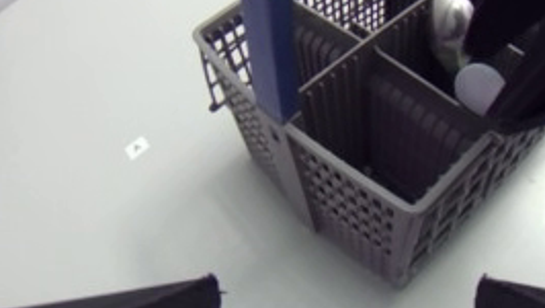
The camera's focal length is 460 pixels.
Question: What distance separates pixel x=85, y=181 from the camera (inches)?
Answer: 13.7

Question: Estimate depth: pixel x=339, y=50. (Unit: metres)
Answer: 0.238

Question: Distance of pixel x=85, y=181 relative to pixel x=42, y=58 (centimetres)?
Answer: 18.9

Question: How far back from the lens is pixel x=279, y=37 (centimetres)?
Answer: 15.6

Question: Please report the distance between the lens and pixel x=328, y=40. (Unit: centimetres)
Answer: 24.1

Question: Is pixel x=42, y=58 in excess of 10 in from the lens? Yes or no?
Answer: yes

